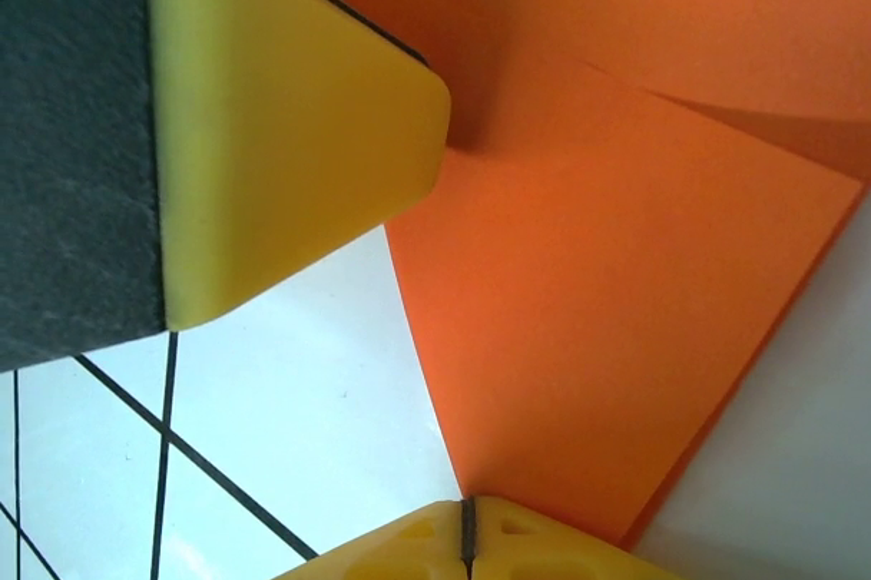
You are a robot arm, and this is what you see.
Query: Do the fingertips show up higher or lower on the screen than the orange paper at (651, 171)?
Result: Lower
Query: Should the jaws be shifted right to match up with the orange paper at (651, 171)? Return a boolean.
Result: True
